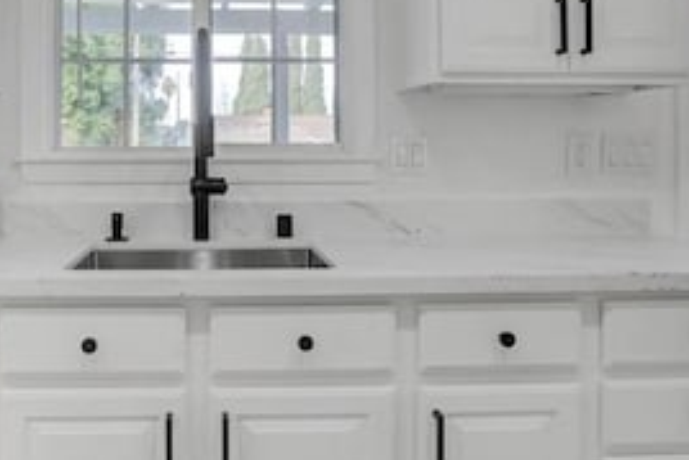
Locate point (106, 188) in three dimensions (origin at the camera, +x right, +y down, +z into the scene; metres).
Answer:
(-0.73, -0.13, 2.28)

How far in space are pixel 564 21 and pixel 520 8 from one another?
0.12 m

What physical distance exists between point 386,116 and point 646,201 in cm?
84

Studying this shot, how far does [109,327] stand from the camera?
161cm

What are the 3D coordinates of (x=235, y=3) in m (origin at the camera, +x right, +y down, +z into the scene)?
(-0.35, -0.72, 2.40)

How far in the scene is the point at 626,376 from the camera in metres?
1.86

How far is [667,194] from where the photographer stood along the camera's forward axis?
103 inches

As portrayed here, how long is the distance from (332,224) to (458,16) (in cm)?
71

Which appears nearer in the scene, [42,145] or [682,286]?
[682,286]

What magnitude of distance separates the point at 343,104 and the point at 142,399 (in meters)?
1.18

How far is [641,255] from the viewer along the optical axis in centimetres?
207

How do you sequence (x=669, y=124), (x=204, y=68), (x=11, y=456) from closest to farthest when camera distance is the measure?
1. (x=11, y=456)
2. (x=204, y=68)
3. (x=669, y=124)

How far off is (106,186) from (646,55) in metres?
1.55

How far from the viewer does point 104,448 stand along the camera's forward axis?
1635mm

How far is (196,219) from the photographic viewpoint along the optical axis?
7.20ft

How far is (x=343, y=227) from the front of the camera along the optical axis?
7.81 ft

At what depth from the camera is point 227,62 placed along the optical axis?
2408 mm

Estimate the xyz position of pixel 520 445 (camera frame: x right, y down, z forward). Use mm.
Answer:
(364, 460, 1819)

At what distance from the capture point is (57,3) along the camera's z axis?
227 centimetres

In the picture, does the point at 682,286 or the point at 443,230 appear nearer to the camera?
the point at 682,286

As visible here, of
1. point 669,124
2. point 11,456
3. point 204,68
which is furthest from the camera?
point 669,124

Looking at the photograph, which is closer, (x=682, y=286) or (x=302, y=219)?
(x=682, y=286)

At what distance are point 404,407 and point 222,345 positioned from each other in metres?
0.42
